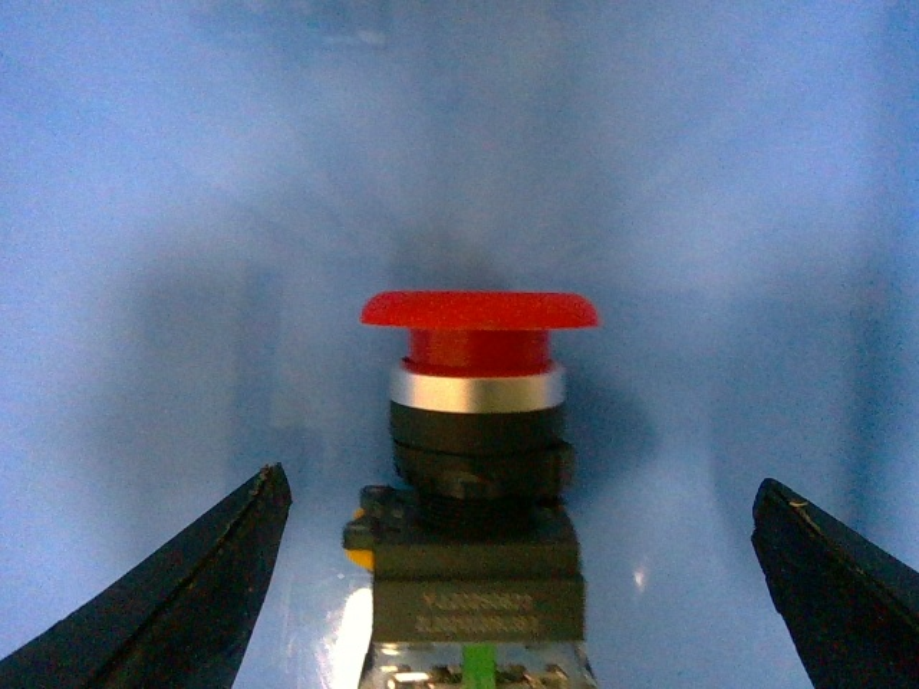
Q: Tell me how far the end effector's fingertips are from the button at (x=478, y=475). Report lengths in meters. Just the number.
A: 0.012
